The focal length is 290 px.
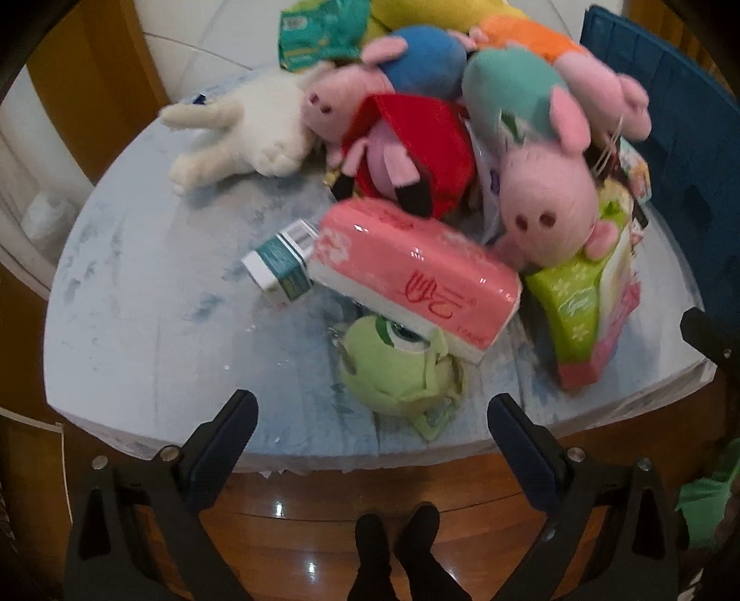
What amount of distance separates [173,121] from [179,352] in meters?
0.198

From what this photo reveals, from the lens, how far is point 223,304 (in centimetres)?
21.9

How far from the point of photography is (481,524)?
69.8cm

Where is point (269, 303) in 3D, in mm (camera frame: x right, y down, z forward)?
(-79, -7, 217)

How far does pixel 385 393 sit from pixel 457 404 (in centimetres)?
5.8

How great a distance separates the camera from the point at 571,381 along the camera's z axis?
16.6cm

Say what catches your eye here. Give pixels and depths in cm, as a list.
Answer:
- small box [282, 264]: 18.9 cm
- green one-eyed plush [398, 365]: 14.0 cm
- white plush [250, 130]: 20.2 cm
- pink tissue pack [416, 273]: 14.0 cm

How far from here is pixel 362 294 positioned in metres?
0.155

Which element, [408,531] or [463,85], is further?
[408,531]

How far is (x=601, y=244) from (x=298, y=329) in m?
0.223

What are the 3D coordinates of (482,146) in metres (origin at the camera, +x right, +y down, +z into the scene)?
(0.086, -0.126, 0.177)

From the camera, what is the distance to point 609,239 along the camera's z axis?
13.3 cm

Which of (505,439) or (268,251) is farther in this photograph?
(268,251)

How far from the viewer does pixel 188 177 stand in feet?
0.695

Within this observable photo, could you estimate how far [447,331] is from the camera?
0.462ft

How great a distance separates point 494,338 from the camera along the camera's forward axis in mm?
133

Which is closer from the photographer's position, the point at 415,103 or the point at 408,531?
the point at 415,103

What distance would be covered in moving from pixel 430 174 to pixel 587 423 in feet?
0.816
